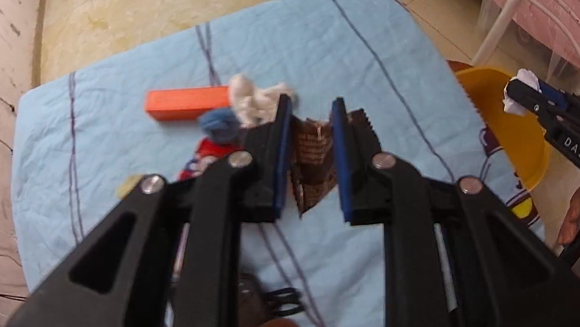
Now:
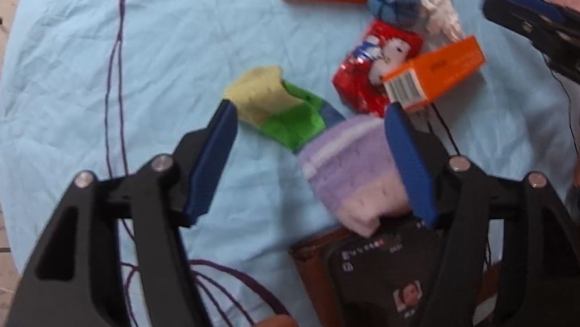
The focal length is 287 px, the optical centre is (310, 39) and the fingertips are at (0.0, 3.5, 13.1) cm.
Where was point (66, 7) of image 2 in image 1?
[43, 128]
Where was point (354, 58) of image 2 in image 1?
[185, 170]
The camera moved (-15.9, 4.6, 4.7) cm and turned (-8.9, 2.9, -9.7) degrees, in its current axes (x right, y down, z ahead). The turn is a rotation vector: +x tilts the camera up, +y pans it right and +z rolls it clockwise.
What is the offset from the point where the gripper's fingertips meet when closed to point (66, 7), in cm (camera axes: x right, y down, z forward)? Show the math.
In image 1: (43, 128)
Lens distortion: too large to triangulate
Estimated depth ≈ 18.0 cm
Right of the camera ≈ -21.2 cm
Down from the camera ≈ -2.8 cm
Offset = (right, down, depth) - fingertips = (-21.2, -2.8, 18.0) - (0.0, 3.5, 13.1) = (-21.2, -6.3, 4.9) cm
Between the fingers? no
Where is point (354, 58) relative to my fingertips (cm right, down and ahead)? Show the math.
In image 1: (185, 170)
Lens distortion: too large to triangulate
Estimated depth ≈ 17.0 cm
Right of the camera = (x - centre x) * depth / focal length = (354 - 310) * 17.0 / 287 = 2.6 cm
Down from the camera = (y - centre y) * depth / focal length = (58 - 39) * 17.0 / 287 = 1.1 cm
Offset = (right, down, depth) - fingertips = (2.6, 1.1, 17.0) - (0.0, 3.5, 13.1) = (2.6, -2.4, 3.9) cm
Between the fingers? no
